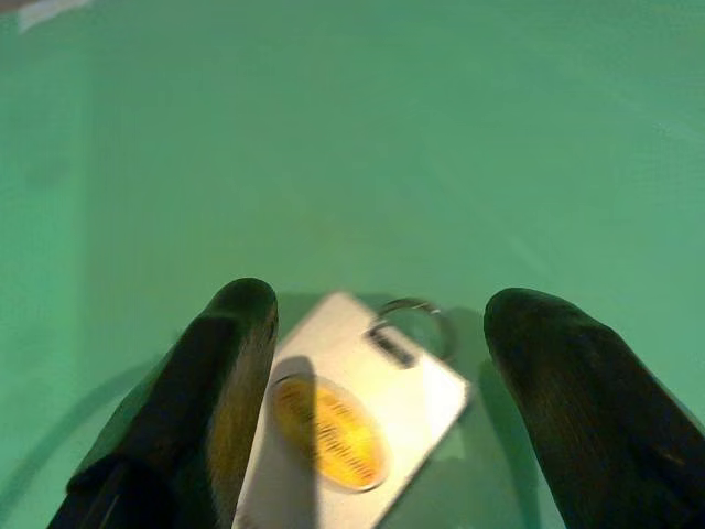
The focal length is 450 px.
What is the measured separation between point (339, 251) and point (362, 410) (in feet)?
0.20

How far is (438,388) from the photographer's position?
0.411 ft

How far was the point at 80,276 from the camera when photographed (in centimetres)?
17.7

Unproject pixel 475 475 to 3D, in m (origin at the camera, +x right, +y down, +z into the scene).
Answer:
(0.031, 0.054, 0.116)

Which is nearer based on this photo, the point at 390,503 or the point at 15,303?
the point at 390,503

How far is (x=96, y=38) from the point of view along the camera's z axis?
272mm

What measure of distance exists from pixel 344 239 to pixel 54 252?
122 mm

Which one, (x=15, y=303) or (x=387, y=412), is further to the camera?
(x=15, y=303)

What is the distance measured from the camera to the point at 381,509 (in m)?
0.11

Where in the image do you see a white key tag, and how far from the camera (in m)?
(353, 423), 0.122 m

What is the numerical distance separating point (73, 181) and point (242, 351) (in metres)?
0.18

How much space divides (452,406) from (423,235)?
64mm

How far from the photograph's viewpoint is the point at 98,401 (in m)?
0.15

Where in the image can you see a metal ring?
[413,320]

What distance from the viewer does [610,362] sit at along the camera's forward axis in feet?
0.22

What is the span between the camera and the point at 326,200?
17.8cm

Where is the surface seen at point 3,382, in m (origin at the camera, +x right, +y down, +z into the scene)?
(-0.124, 0.040, 0.156)

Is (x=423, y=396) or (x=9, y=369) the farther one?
(x=9, y=369)

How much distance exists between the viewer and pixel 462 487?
115 millimetres
